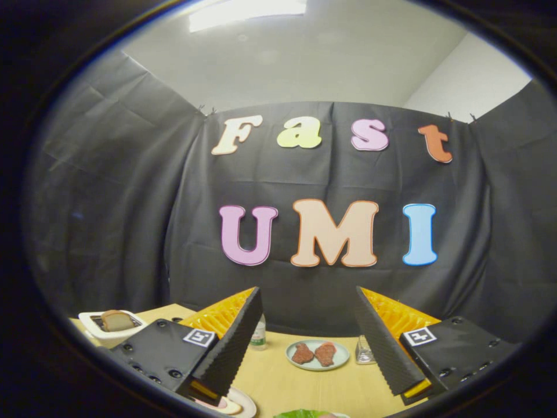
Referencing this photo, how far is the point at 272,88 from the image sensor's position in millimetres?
1452

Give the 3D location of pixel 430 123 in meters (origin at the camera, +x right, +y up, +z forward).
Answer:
(0.767, 0.544, 0.666)

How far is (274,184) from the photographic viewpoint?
82.1 centimetres

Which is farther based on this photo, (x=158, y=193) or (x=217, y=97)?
(x=217, y=97)

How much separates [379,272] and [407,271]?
12.1 cm

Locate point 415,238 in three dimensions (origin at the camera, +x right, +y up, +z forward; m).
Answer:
(0.542, -0.136, 0.611)

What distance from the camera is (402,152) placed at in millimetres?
689

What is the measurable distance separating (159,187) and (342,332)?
1.190 meters

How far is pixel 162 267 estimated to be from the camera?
85.4 centimetres

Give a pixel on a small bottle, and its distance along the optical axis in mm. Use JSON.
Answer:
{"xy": [259, 337], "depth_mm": 467}

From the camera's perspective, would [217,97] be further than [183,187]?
Yes

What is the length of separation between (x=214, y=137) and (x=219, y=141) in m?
0.057

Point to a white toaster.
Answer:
(109, 335)

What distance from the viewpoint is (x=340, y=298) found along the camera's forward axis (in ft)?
2.134

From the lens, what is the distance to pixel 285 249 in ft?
2.466

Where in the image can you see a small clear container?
[365, 350]

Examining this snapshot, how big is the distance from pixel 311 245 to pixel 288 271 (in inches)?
6.24

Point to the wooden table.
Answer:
[280, 380]

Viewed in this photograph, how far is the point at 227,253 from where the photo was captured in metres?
0.820

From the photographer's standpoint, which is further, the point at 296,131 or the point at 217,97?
the point at 217,97

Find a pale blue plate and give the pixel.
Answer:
[318, 366]

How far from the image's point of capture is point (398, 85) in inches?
43.97
